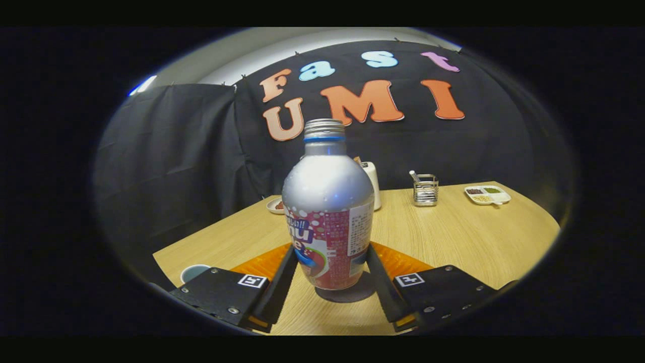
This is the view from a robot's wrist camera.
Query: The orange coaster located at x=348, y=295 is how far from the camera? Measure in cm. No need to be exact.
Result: Roughly 19 centimeters.
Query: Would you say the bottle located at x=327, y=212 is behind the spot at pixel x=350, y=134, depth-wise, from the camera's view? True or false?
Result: False.
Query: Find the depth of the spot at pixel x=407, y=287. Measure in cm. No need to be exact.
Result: Roughly 6 centimeters.
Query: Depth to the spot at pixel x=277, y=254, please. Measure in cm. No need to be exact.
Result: Roughly 12 centimeters.
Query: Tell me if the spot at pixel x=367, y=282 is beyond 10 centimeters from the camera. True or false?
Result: True.
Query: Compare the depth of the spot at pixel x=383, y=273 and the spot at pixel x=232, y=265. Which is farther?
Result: The spot at pixel x=232, y=265.
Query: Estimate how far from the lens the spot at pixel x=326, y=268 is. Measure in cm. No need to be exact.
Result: Roughly 11 centimeters.
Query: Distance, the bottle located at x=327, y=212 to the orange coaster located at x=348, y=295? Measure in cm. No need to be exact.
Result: Roughly 20 centimeters.
